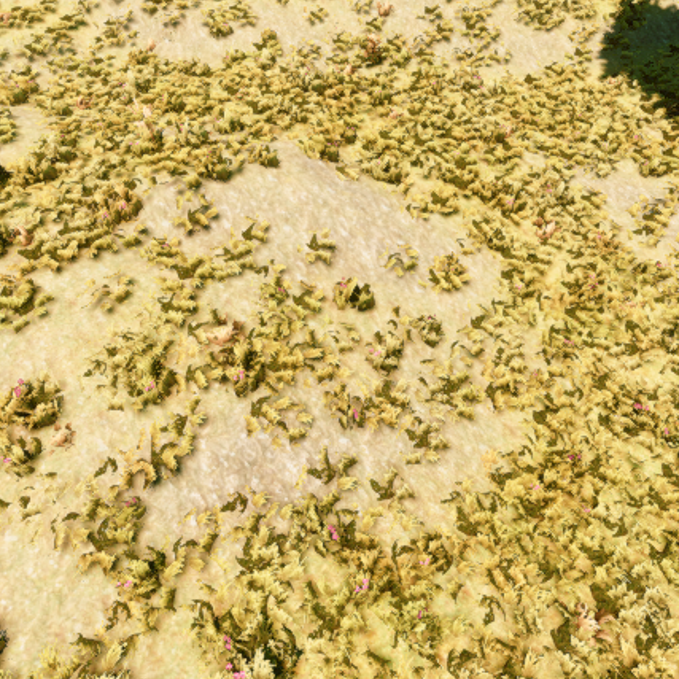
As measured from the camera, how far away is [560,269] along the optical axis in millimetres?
10018

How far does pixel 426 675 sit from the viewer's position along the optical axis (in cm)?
558

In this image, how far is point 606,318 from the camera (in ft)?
31.2

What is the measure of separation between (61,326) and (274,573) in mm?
4355

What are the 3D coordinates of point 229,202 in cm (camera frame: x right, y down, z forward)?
(-190, -237, 858)

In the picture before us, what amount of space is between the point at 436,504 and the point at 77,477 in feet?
14.9

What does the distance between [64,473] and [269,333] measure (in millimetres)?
3160

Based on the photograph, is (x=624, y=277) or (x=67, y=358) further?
(x=624, y=277)

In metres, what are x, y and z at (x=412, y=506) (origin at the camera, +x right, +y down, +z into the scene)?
(0.94, 2.16, 6.82)

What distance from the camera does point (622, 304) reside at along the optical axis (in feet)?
31.8

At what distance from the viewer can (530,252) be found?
9986 millimetres

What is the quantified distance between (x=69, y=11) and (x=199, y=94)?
4864 mm

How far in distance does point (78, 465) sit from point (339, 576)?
3.38 metres

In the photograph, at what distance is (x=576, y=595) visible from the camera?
6.54 meters

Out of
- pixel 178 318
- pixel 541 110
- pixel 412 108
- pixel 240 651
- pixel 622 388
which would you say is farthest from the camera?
pixel 541 110

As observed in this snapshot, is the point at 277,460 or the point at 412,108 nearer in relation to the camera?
the point at 277,460

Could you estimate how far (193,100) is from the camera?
11052mm

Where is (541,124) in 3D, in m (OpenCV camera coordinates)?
(4.98, -5.35, 12.55)

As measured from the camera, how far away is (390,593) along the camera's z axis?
5.91 meters

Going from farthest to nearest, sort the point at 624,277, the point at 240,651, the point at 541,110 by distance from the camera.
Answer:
the point at 541,110
the point at 624,277
the point at 240,651

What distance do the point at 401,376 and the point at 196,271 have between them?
11.7ft

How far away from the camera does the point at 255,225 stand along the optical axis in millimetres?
8556

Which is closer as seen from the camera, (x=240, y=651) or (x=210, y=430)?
(x=240, y=651)
